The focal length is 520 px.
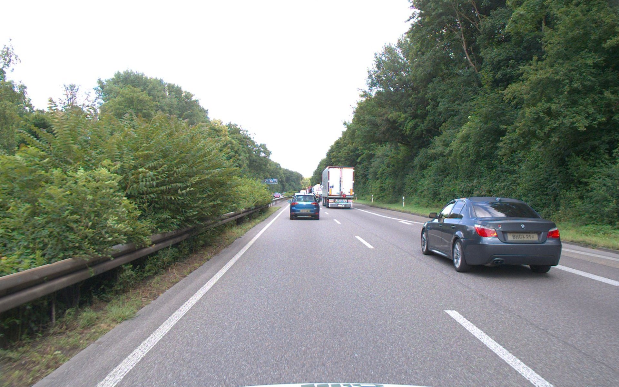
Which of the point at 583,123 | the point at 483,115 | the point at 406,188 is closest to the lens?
the point at 583,123

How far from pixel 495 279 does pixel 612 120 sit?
1496cm

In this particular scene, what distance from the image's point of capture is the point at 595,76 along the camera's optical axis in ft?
67.2

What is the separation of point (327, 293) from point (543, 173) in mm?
20173

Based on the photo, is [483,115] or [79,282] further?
[483,115]

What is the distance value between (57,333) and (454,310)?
15.7ft

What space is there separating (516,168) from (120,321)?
26020mm

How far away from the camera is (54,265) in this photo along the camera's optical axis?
5.46 metres

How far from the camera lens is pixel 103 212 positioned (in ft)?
21.4

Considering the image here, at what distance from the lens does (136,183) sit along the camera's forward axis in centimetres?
938

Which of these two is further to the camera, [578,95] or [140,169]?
[578,95]

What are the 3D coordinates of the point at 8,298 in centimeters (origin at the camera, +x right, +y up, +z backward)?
(-271, -91, -461)

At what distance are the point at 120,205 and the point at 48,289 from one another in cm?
171

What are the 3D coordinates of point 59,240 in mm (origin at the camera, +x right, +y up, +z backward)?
(-2948, -551, -6017)

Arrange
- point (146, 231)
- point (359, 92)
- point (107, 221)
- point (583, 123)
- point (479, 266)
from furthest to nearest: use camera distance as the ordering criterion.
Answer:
point (359, 92) > point (583, 123) > point (479, 266) > point (146, 231) > point (107, 221)

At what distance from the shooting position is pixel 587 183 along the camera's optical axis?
885 inches

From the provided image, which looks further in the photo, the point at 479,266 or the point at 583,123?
the point at 583,123

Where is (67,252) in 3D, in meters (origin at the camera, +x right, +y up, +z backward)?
(-2.82, -0.67, -5.95)

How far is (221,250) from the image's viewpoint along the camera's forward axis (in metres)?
13.9

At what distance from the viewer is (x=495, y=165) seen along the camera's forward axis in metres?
31.9

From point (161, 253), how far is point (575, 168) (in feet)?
61.2

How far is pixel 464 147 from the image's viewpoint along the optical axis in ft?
110

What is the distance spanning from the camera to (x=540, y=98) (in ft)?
70.0
